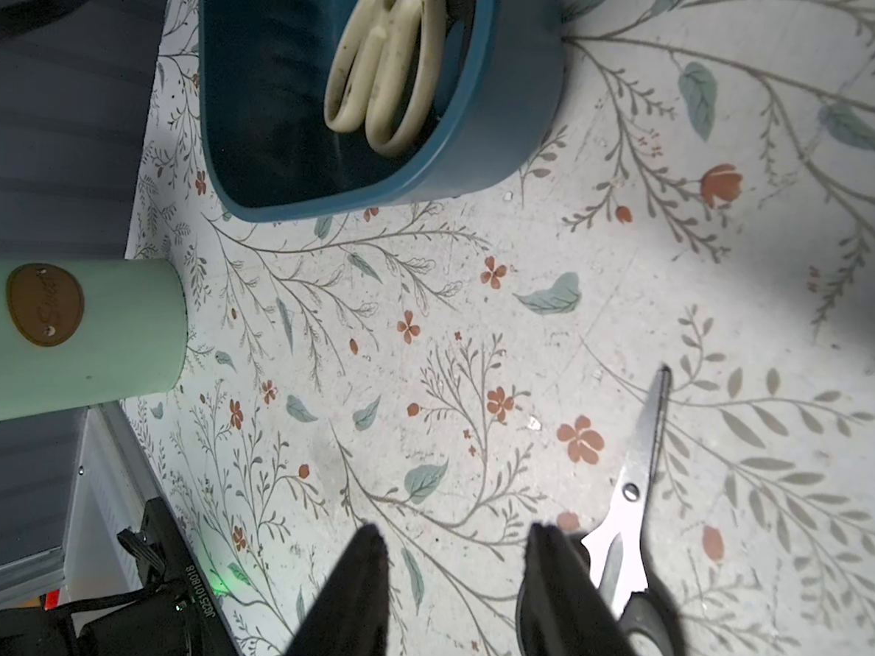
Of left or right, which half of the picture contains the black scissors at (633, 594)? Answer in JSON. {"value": "right"}
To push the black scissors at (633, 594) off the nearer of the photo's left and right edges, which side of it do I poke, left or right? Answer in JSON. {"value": "left"}
